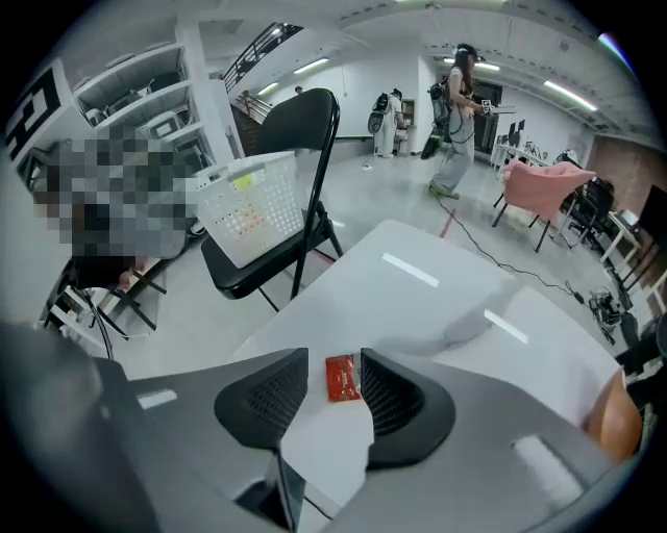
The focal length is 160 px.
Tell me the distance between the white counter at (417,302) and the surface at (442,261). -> 12.2 centimeters
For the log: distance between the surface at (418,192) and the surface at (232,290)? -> 190.4 centimeters
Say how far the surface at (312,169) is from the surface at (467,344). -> 298.8 centimeters
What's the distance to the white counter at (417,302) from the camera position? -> 24.1 centimeters
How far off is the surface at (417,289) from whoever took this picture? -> 25.5 centimeters
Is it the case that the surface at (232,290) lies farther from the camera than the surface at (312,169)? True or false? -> False
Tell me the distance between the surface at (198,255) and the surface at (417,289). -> 169.4 centimeters
